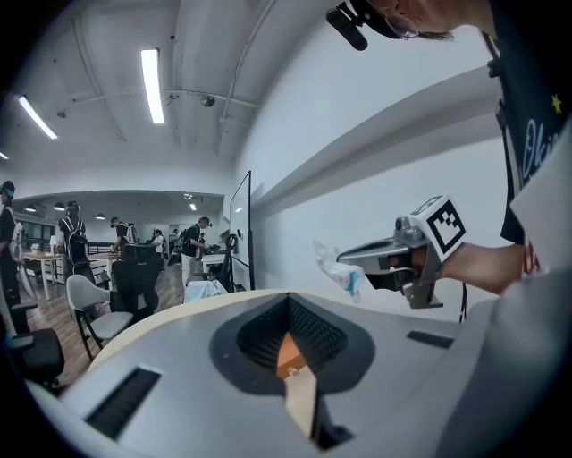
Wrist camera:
Locate a white wall and estimate the distance from the camera (m). It may not be in the frame, in which case answer "n/a".
x=374, y=170, 0.53m

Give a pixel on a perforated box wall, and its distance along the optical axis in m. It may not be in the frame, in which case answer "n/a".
n/a

How far apart are the surface at x=231, y=165 and the surface at x=164, y=222 in real space, point to point? Answer in a sentence.
I get 3.47m.

How far away from the viewer does the surface at x=290, y=244 sit? Answer in a sentence.
It's about 1.14m away.

